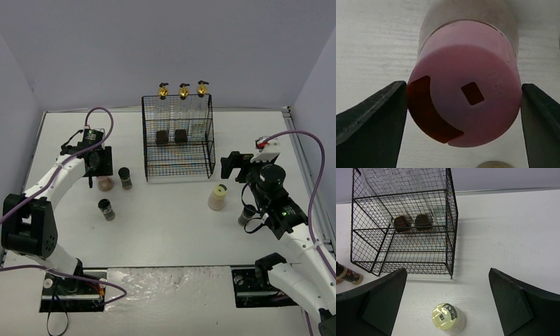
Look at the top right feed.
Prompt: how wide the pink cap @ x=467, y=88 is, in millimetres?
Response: 44 mm.

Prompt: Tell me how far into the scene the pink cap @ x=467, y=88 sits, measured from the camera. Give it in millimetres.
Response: 124 mm.

